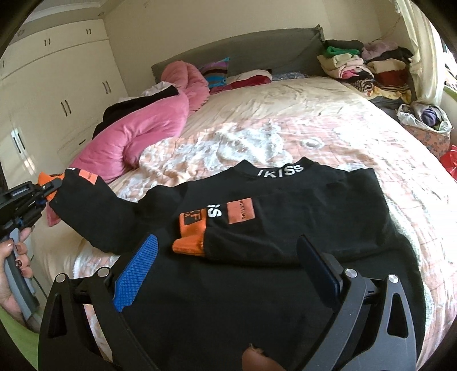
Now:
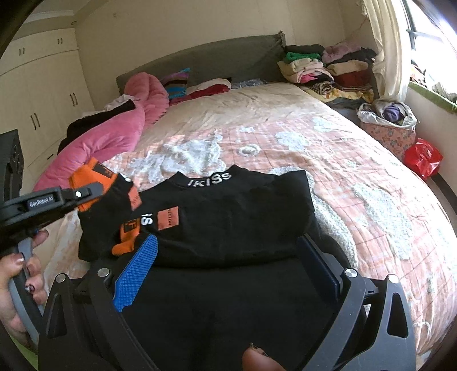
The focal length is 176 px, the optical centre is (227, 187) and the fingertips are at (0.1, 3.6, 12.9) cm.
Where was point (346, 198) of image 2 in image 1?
[408, 199]
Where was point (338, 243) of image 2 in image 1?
[408, 242]
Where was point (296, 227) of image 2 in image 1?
[375, 226]
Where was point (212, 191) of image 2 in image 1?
[287, 183]
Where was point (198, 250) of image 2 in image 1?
[280, 246]
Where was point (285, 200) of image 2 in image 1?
[362, 197]
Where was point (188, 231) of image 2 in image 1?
[267, 226]
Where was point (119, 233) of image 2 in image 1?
[178, 226]
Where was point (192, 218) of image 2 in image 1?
[269, 212]
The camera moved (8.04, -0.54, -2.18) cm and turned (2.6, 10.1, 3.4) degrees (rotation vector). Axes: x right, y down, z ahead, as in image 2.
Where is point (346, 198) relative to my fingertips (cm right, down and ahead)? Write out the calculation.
In image 1: (408, 199)
Lens distortion: too large to triangulate
Estimated depth ≈ 26.1 cm
Right of the camera ≈ 21.2 cm
Down from the camera ≈ 1.9 cm
From the fingertips = (right, down, depth) − fingertips = (21.2, 1.9, 26.1) − (0.1, 3.6, 12.9) = (21.1, -1.7, 13.2) cm
Between the fingers? no
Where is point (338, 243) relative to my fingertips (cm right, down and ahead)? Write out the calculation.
In image 1: (408, 242)
Lens distortion: too large to triangulate
Estimated depth ≈ 18.6 cm
Right of the camera ≈ 14.4 cm
Down from the camera ≈ 7.3 cm
From the fingertips = (right, down, depth) − fingertips = (14.4, 7.3, 18.6) − (0.1, 3.6, 12.9) = (14.3, 3.7, 5.7) cm
Between the fingers? no
